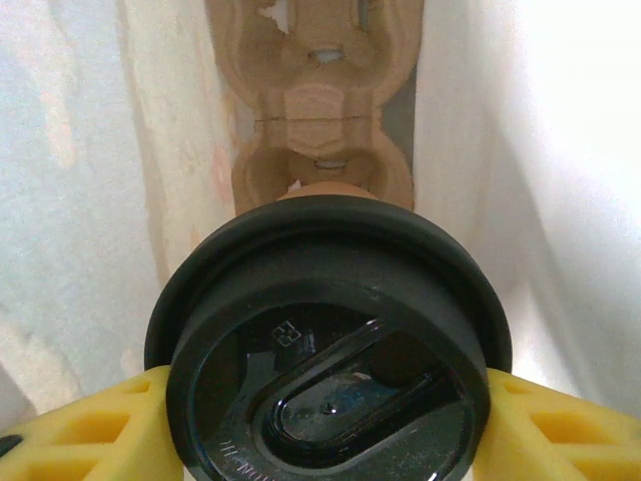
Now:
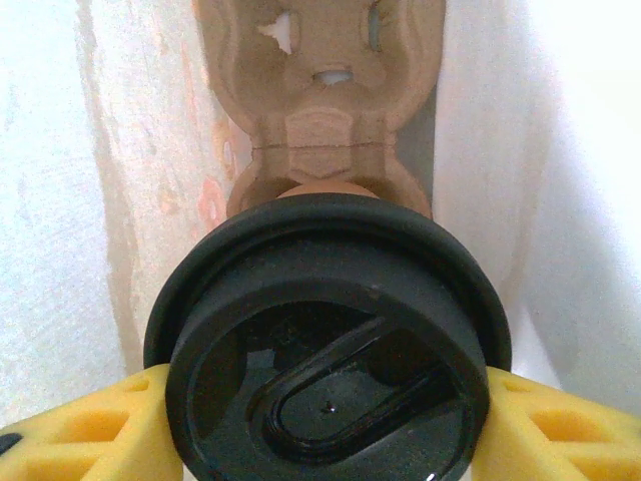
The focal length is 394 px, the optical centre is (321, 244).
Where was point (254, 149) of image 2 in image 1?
[256, 121]
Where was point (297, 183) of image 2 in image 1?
[295, 152]
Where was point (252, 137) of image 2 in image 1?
[255, 111]
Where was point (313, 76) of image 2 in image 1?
[309, 55]
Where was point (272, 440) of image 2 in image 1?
moved
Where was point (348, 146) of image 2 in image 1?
[339, 119]
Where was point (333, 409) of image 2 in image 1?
moved
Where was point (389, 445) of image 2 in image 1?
moved
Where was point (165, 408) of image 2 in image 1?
on the gripper
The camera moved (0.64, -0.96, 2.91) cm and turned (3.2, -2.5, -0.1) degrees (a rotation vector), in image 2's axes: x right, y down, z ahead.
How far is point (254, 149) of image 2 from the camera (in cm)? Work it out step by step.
In image 1: (256, 121)
Lens distortion: small
Corrected for the turn = (256, 121) rotated by (-3.2, 2.5, 0.1) degrees = (275, 145)
Disparity in x = 275 - 254 = 21 px
Pixels from centre = 275 - 321 = -46 px
Depth = (focal length * move right - pixels from centre * move ahead) / disparity = (394 * 0.64 - (-46) * 2.91) / 21 = (252.16 - (-133.86)) / 21 = 386.02 / 21 = 18.4 cm
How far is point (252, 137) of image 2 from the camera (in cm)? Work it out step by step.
In image 1: (255, 111)
Lens distortion: small
Corrected for the turn = (255, 111) rotated by (-3.2, 2.5, 0.1) degrees = (274, 136)
Disparity in x = 274 - 252 = 22 px
Pixels from centre = 274 - 321 = -47 px
Depth = (focal length * move right - pixels from centre * move ahead) / disparity = (394 * 0.64 - (-47) * 2.91) / 22 = (252.16 - (-136.77)) / 22 = 388.93 / 22 = 17.7 cm
